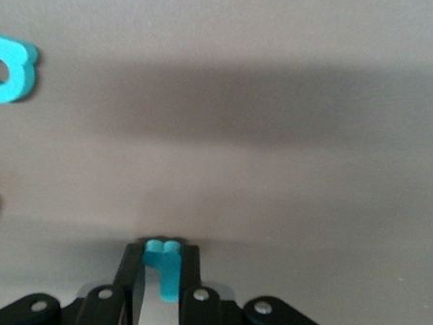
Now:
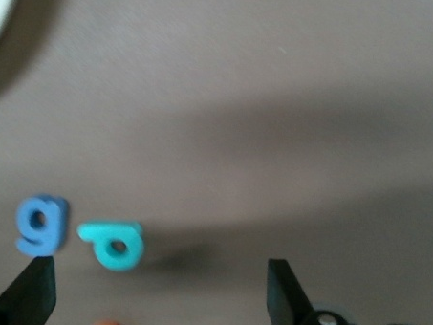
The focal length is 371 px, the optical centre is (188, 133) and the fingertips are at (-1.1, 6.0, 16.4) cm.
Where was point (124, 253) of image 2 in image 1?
[4, 82]
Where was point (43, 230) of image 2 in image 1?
out of view
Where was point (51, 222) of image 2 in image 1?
out of view
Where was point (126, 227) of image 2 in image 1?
[15, 46]
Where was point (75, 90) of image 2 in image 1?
out of view
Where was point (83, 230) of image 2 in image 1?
out of view
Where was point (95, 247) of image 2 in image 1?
out of view
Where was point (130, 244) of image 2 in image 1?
[15, 71]
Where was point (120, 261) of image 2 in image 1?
out of view
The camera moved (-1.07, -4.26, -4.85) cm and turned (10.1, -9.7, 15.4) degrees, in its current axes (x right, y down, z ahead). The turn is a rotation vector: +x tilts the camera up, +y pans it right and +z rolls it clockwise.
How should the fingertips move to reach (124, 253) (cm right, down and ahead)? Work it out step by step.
Match in image 1: (4, 82)
Lens distortion: small
Without the rotation = (4, 82) rotated by (-10.1, 9.7, -15.4) degrees = (78, 188)
Parallax in y = 188 - 253 = -65 px
Pixels from centre = 188 - 133 = 55 px
Depth = (focal length × move down - pixels from centre × move ahead) / parallax = (371 × (-4.26) - 55 × (-4.85)) / (-65) = (-1580.46 - (-266.75)) / (-65) = -1313.71 / (-65) = 20.2 cm
Right of the camera = (x - centre x) × depth / focal length = (124 - 188) × 20.2 / 371 = -3.5 cm
Down from the camera = (y - centre y) × depth / focal length = (253 - 133) × 20.2 / 371 = 6.5 cm
From the fingertips = (right, down, depth) - fingertips = (-3.5, 6.5, 20.2) - (-1.1, 6.0, 16.4) = (-2.4, 0.5, 3.8) cm
Is that point where the fingertips would close? no
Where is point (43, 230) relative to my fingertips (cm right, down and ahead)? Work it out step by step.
Match in image 1: out of view, so can't triangulate
Depth by eye ≈ 19.4 cm
Right of the camera = (x - centre x) × depth / focal length = (43 - 188) × 19.4 / 371 = -7.6 cm
Down from the camera = (y - centre y) × depth / focal length = (230 - 133) × 19.4 / 371 = 5.1 cm
From the fingertips = (right, down, depth) - fingertips = (-7.6, 5.1, 19.4) - (-1.1, 6.0, 16.4) = (-6.5, -0.9, 3.0) cm
Is that point where the fingertips would close? no
